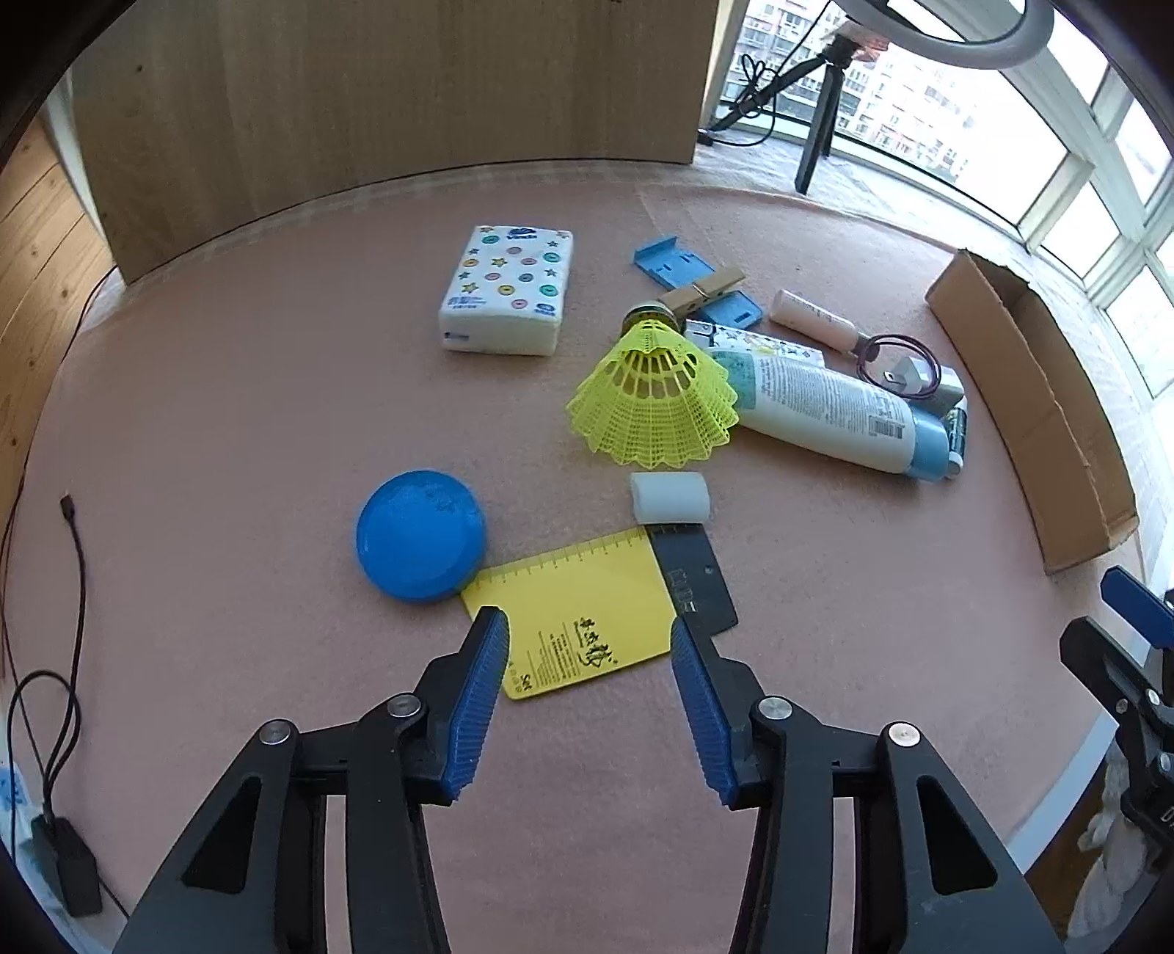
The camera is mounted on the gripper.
Could you say which is larger in real life, the blue round lid or the white cap located at 670,500?
Answer:
The blue round lid
Keeping the blue round lid where it is, which way must the black card located at 694,579 be moved to reach it, right or left?
Answer:
Left
one word, left or right: which side of the white cap located at 670,500 is the blue round lid on in the picture?
Answer:
Left
Which way must the blue bracket move to reach the blue round lid, left or right?
Answer:
Left
